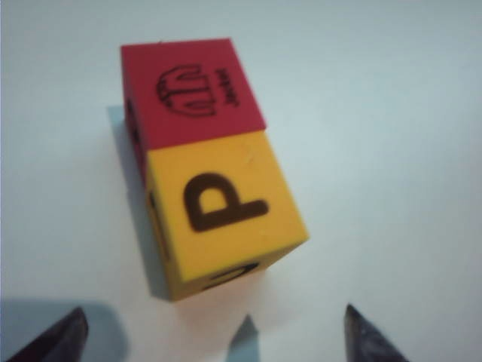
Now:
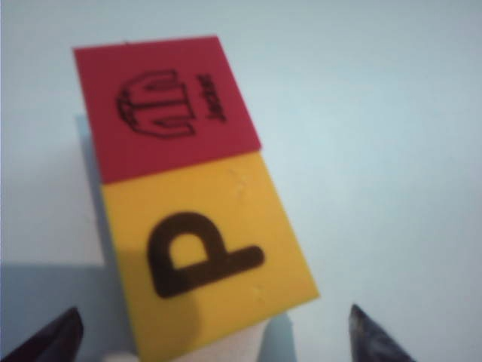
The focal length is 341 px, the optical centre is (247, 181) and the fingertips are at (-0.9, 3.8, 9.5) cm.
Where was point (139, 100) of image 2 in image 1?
[173, 87]
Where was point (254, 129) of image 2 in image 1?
[260, 112]
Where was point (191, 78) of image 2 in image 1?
[211, 72]
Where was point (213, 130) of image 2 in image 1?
[229, 112]
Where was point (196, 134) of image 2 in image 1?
[216, 115]
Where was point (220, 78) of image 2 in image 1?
[233, 72]
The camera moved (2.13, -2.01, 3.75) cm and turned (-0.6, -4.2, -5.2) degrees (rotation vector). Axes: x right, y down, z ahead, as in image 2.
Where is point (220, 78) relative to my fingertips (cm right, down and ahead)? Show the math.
Same point in image 1: (233, 72)
Lens distortion: small
Without the rotation = (233, 72) rotated by (0.6, 4.2, 5.2) degrees = (268, 68)
Parallax in x = 268 - 220 = 48 px
Pixels from centre = 268 - 247 = 21 px
Depth = (focal length * move right - pixels from centre * move ahead) / parallax = (341 * 2.13 - 21 * 3.75) / 48 = (726.33 - 78.75) / 48 = 647.58 / 48 = 13.5 cm
Right of the camera = (x - centre x) * depth / focal length = (220 - 247) * 13.5 / 341 = -1.1 cm
Down from the camera = (y - centre y) * depth / focal length = (78 - 181) * 13.5 / 341 = -4.1 cm
From the fingertips = (right, down, depth) - fingertips = (-1.1, -4.1, 13.5) - (-0.9, 3.8, 9.5) = (-0.2, -7.9, 4.0) cm
If I closed now, would that point be between the fingertips? no
